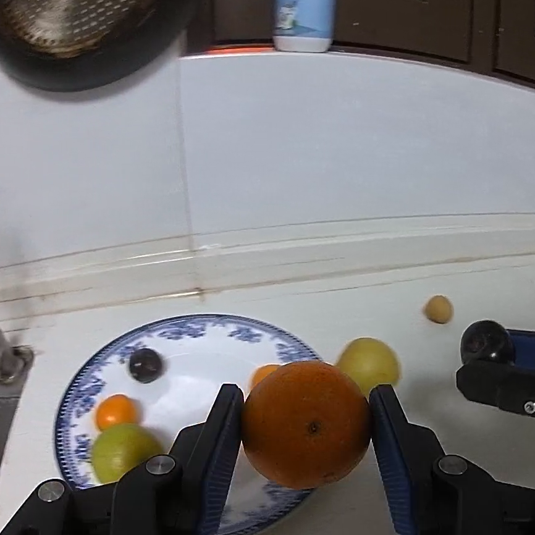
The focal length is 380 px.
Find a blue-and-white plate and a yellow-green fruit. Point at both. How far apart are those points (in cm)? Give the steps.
Blue-and-white plate: pixel (205, 353), depth ~ 31.9 cm
Yellow-green fruit: pixel (366, 361), depth ~ 26.6 cm
Gap across the image ~ 13.0 cm
Depth gap = 31.9 - 26.6 = 5.3 cm
Distance = sqrt(gap across the image**2 + depth gap**2) = sqrt(13.0**2 + 5.3**2) = 14.0 cm
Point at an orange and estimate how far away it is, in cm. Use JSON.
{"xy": [304, 419], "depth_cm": 10.3}
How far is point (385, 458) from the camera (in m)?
0.095
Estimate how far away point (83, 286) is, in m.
0.362
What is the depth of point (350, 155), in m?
0.380
